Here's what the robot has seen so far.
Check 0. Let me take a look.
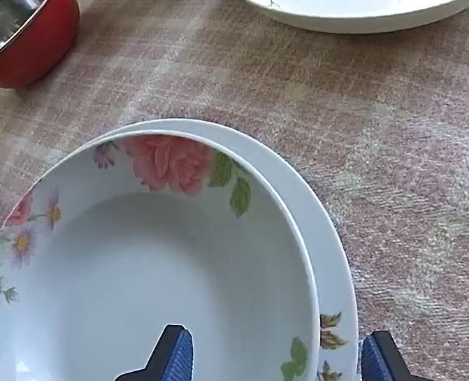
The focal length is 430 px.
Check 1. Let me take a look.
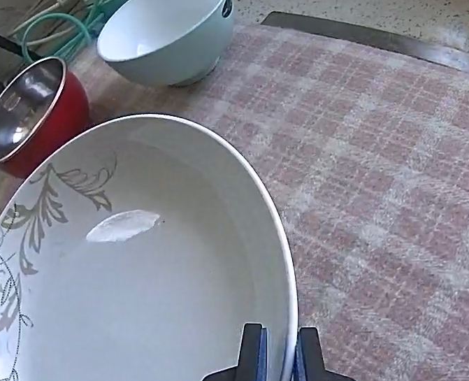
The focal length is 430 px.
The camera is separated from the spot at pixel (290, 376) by 10.8 centimeters.
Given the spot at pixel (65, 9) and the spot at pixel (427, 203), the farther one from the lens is the spot at pixel (65, 9).
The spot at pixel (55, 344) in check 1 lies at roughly 18.1 centimeters from the camera.
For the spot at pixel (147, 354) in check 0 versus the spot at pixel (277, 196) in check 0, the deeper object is the spot at pixel (147, 354) in check 0.
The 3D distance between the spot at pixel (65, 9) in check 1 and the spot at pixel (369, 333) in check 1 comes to 52.0 centimeters.
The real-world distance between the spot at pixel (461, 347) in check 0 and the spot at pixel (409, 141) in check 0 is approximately 9.4 centimeters.
